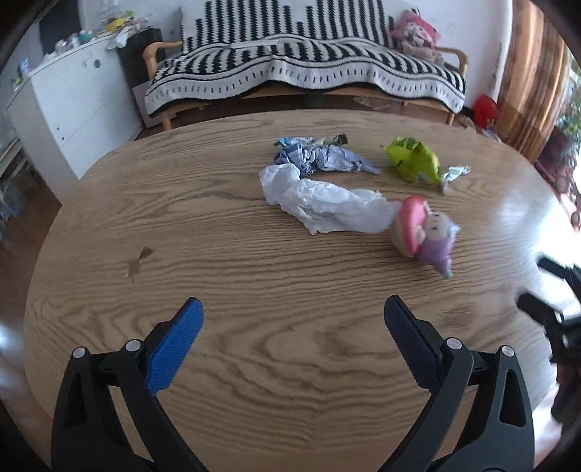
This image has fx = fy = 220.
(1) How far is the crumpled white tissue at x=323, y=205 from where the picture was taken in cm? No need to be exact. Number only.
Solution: 19
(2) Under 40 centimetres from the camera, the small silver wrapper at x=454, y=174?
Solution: yep
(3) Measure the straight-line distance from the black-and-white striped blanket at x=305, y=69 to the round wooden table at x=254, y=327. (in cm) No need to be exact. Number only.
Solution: 95
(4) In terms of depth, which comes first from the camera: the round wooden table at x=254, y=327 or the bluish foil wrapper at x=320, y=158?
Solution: round wooden table
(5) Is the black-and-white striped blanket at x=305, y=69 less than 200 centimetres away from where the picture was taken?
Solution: yep
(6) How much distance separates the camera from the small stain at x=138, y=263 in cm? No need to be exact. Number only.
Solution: 19
